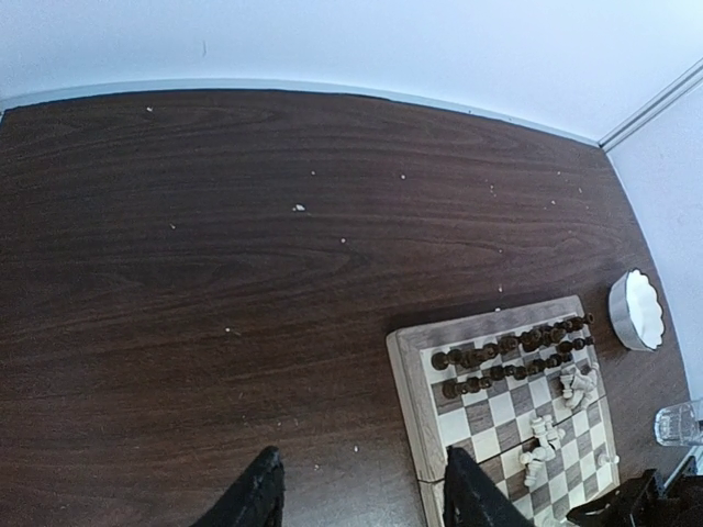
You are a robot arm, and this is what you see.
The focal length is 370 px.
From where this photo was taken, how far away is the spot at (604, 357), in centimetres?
46.3 centimetres
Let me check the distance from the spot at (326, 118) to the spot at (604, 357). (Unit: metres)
0.515 metres
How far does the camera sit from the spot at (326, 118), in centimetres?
42.6 centimetres
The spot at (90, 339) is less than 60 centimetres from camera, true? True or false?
True
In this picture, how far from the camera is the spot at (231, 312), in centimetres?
30.8 centimetres
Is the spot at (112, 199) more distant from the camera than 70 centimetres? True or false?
False
